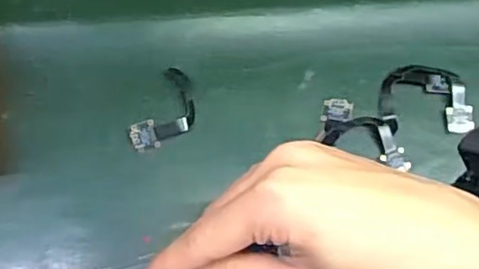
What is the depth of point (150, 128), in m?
0.428
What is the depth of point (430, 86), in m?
0.449
